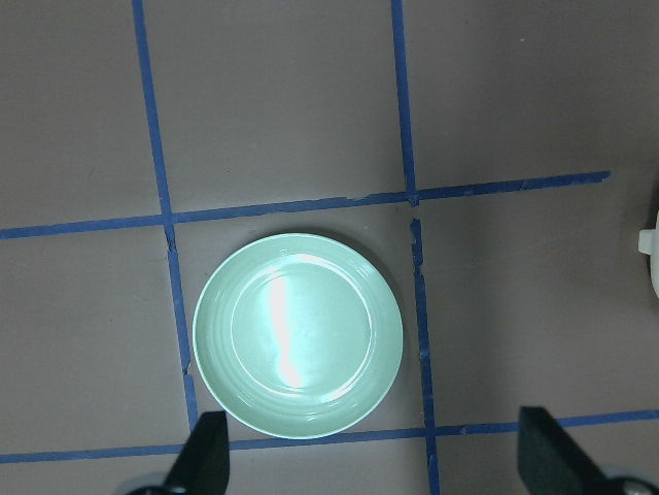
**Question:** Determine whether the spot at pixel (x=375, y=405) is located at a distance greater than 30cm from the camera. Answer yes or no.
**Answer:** Yes.

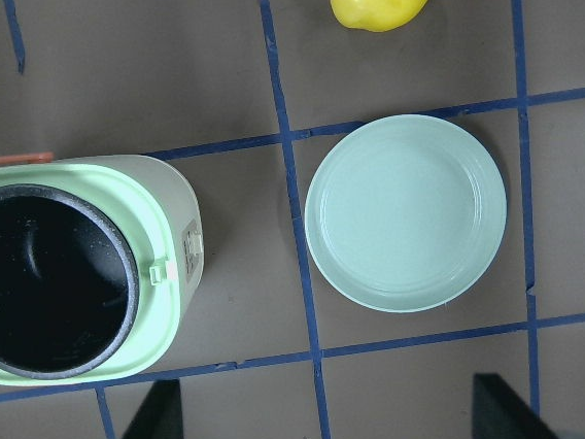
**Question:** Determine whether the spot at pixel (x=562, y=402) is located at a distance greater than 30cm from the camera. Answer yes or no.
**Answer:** Yes.

